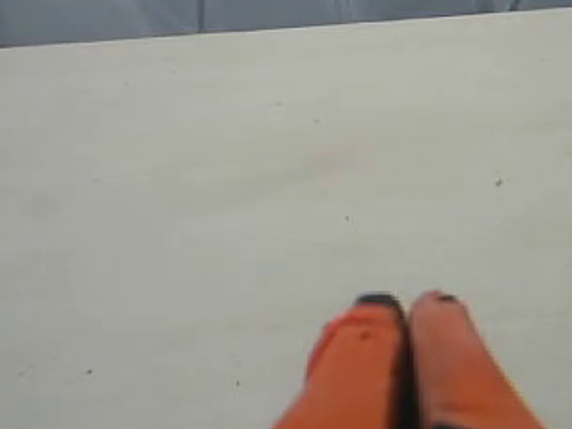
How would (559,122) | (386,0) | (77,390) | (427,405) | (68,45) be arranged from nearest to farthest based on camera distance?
(427,405) < (77,390) < (559,122) < (68,45) < (386,0)

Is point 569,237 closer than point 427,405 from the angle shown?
No

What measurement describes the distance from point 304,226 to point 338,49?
219 mm

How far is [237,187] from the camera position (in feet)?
1.71

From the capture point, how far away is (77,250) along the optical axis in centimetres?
49.3

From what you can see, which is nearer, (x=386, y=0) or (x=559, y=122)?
(x=559, y=122)

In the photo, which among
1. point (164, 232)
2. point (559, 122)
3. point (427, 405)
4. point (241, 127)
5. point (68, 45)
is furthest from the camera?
point (68, 45)

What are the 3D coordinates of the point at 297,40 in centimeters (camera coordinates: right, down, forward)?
(0.8, -13.0, 68.0)

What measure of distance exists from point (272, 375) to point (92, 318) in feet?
0.32

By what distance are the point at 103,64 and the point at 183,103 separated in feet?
0.33

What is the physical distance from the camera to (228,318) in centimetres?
43.3

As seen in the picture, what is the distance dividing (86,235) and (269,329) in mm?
131

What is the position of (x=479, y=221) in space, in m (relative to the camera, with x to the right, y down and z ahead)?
(0.099, 0.004, 0.466)

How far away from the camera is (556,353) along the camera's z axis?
0.38m

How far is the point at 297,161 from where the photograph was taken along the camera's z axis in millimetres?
537

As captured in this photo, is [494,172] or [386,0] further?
[386,0]

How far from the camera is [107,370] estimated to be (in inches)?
16.45

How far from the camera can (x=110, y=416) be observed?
39.5 centimetres

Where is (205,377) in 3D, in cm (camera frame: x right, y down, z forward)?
(-3.3, 6.8, 40.5)

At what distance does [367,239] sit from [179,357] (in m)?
0.11

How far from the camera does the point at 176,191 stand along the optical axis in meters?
0.53

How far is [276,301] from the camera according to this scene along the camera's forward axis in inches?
17.23

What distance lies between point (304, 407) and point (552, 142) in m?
0.46
